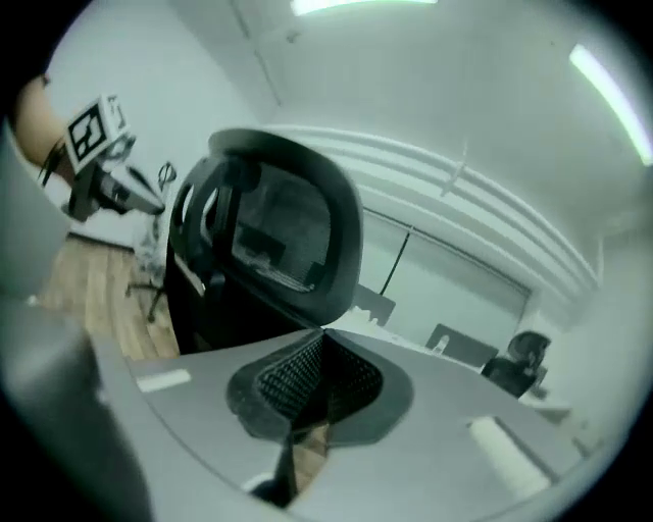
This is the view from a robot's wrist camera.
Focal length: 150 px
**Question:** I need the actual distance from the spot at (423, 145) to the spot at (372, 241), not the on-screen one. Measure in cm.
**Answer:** 130.3 cm

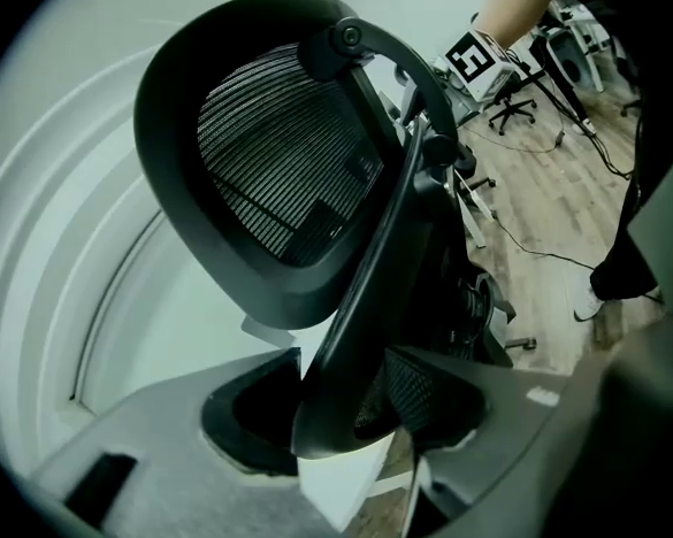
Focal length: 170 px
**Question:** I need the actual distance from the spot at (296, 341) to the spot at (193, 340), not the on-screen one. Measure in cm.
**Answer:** 58.4 cm

